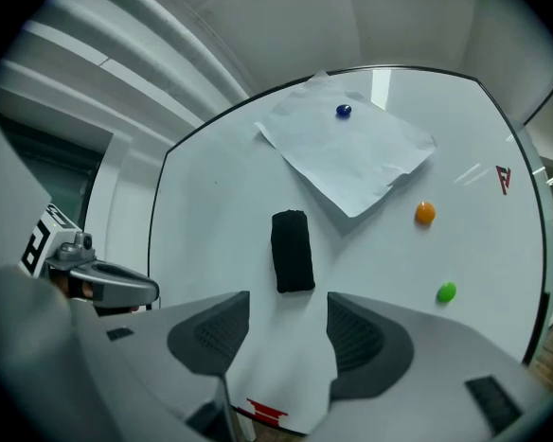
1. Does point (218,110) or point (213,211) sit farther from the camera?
Point (218,110)
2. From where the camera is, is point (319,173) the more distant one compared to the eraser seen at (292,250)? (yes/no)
Yes
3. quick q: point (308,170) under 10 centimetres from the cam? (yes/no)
No
